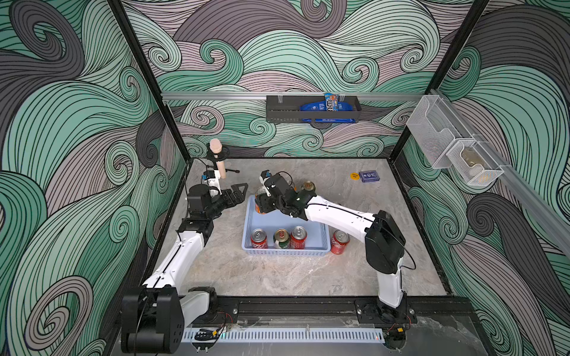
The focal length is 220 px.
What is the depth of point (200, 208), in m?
0.626
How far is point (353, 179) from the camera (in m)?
1.152
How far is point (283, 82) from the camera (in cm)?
93.3
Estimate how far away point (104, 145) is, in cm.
68.9
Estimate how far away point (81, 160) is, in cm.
60.6
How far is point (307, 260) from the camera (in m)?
0.870
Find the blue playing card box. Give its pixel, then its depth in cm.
(371, 175), 113.3 cm
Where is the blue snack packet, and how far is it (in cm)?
(331, 102), 91.9 cm
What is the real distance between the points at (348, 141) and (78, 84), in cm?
112.2
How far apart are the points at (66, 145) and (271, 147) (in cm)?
83.3
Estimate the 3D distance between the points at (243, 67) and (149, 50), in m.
0.366
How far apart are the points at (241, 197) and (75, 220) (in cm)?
45.3
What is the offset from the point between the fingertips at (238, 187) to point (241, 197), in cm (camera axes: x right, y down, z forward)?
2.6, 2.7, -9.3
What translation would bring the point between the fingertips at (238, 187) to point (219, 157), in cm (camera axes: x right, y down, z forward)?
-10.1, -12.3, 9.8
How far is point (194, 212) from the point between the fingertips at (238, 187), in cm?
22.3
